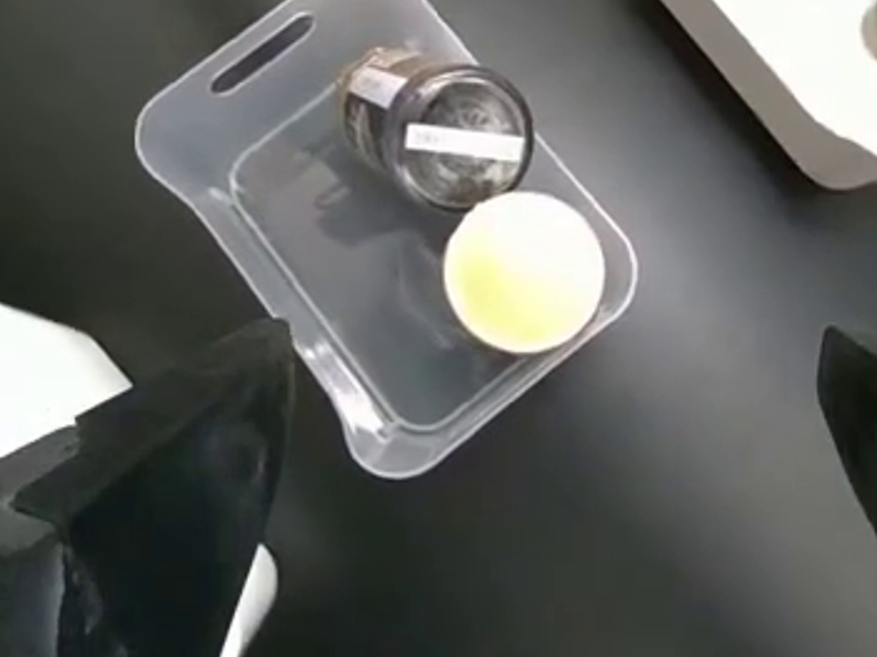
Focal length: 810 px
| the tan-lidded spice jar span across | 6 centimetres |
